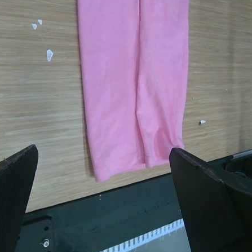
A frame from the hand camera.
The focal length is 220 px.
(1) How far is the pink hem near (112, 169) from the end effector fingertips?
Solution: The gap is 24.0 centimetres.
